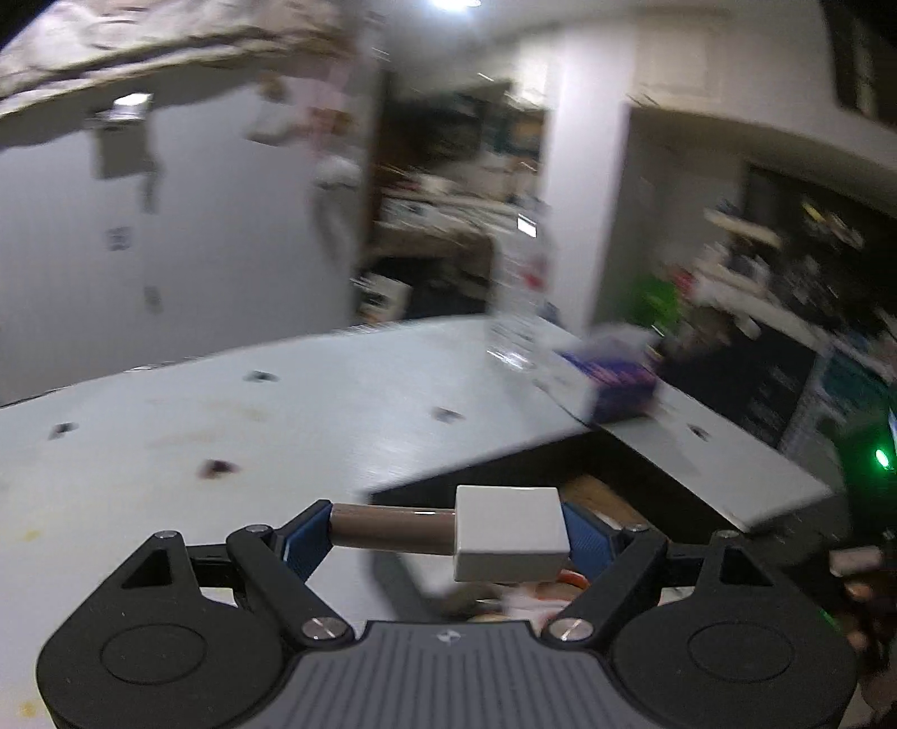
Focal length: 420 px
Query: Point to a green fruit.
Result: Green fruit not found
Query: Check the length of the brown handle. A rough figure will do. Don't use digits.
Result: Thirty-nine millimetres
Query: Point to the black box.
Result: (504, 470)
